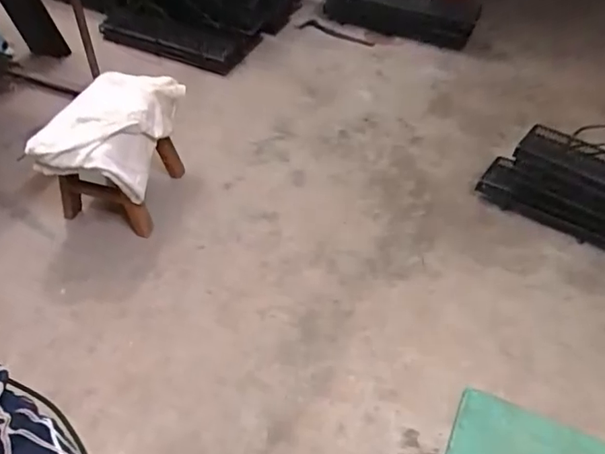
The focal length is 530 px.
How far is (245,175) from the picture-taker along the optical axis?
5.409ft

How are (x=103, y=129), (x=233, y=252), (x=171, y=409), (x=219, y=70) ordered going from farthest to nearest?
1. (x=219, y=70)
2. (x=233, y=252)
3. (x=103, y=129)
4. (x=171, y=409)

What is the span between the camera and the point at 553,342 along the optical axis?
1238 mm

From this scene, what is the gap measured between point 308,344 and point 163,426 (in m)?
0.37

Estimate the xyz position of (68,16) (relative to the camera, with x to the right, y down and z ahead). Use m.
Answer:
(-0.987, -0.890, 2.200)

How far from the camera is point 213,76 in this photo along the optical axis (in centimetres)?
211.3

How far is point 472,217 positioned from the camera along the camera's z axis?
153.8 cm

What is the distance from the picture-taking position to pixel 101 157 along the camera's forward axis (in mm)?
1256

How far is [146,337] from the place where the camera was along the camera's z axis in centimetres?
123.3

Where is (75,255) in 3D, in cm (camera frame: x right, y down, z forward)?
(-63.8, 7.9, 145.2)

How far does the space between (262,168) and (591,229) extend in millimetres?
945

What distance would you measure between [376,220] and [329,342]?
0.41 meters

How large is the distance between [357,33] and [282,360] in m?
1.62

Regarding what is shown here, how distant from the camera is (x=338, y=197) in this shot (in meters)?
1.57

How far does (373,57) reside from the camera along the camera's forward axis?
2.16 meters

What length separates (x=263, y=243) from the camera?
1.46 metres

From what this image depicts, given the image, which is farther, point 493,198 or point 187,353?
point 493,198

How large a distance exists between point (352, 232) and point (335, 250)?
11.8cm

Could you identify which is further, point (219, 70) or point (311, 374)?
point (219, 70)

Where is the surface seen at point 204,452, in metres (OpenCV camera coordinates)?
(-0.200, 0.462, 1.066)

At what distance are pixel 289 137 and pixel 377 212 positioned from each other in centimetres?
48.0

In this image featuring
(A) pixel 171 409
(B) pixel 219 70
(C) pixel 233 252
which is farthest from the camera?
(B) pixel 219 70

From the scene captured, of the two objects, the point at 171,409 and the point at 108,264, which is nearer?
the point at 171,409
